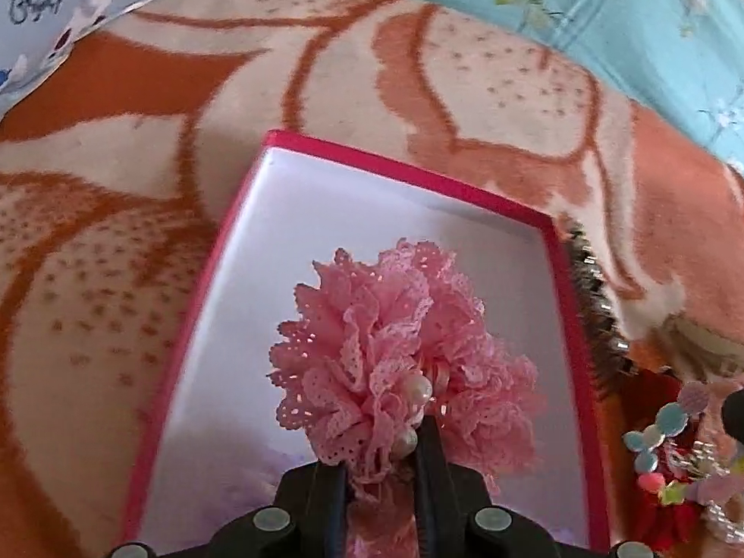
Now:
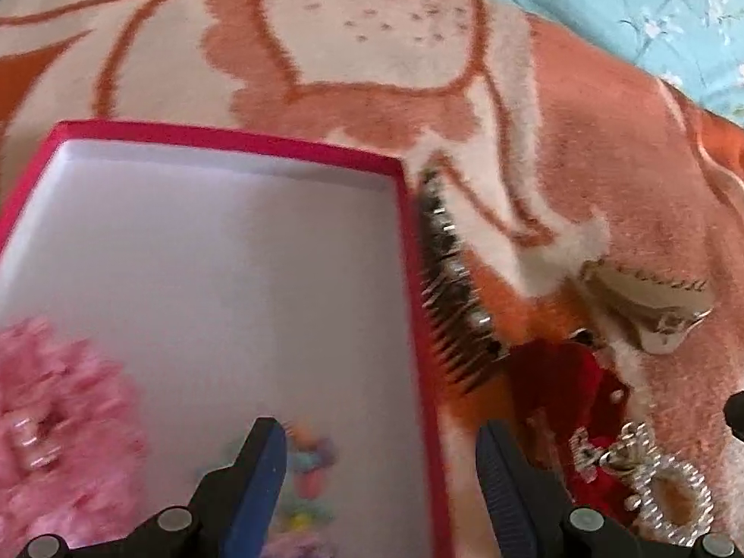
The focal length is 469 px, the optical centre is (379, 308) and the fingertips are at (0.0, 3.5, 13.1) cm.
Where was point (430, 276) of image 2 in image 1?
[578, 309]
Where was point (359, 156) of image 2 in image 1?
[522, 209]
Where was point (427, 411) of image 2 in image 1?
[582, 409]
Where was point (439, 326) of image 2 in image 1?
[583, 348]
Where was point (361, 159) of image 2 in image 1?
[522, 211]
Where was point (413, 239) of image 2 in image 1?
[565, 280]
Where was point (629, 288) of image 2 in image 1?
[701, 338]
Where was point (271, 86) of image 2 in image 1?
[437, 136]
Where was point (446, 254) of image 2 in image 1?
[594, 293]
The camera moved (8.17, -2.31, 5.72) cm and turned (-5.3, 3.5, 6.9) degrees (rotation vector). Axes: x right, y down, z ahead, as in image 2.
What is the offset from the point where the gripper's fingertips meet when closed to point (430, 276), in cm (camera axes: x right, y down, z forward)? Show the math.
Match in image 1: (578, 309)
Lens distortion: too large to triangulate
Depth by eye ≈ 22.4 cm
Right of the camera = (x - centre x) · depth / focal length = (430 - 379) · 22.4 / 469 = 2.4 cm
Down from the camera = (y - centre y) · depth / focal length = (276 - 308) · 22.4 / 469 = -1.5 cm
Offset = (right, down, depth) - fingertips = (2.4, -1.5, 22.4) - (0.0, 3.5, 13.1) = (2.4, -5.0, 9.3) cm
Between the fingers? no
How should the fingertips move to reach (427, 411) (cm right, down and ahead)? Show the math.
Match in image 1: (582, 409)
Lens distortion: too large to triangulate
Depth by eye ≈ 19.2 cm
Right of the camera = (x - centre x) · depth / focal length = (427 - 379) · 19.2 / 469 = 2.0 cm
Down from the camera = (y - centre y) · depth / focal length = (411 - 308) · 19.2 / 469 = 4.2 cm
Offset = (right, down, depth) - fingertips = (2.0, 4.2, 19.2) - (0.0, 3.5, 13.1) = (2.0, 0.7, 6.1) cm
Between the fingers? no
